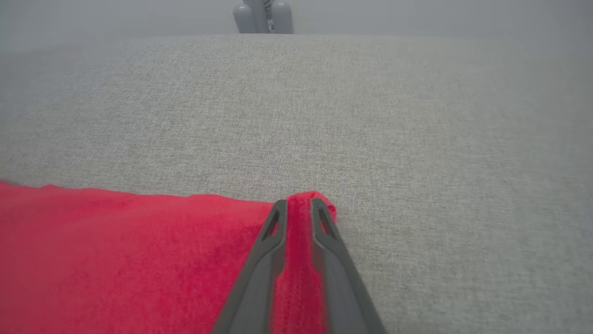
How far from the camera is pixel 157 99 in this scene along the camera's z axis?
167 millimetres

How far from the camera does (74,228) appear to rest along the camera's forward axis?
11.7 cm

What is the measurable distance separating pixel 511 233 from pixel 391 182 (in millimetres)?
60

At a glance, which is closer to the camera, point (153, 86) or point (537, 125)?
point (537, 125)

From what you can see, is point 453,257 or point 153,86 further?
point 153,86

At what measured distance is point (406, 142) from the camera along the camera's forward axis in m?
0.133

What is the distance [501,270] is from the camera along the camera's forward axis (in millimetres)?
102

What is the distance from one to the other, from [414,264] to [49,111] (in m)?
0.281

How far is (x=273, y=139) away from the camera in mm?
141

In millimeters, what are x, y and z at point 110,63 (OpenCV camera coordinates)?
(-168, -109, 199)

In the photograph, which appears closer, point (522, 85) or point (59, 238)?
point (59, 238)

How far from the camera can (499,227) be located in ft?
0.359

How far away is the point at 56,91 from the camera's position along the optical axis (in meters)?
0.189

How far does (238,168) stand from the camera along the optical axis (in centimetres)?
13.4

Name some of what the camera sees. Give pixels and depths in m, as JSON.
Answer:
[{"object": "red cloth", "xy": [116, 251], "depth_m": 0.109}]

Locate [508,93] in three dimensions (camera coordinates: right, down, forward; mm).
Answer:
(137, -60, 144)

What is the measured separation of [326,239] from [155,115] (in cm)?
15.2

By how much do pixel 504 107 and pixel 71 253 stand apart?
0.844ft
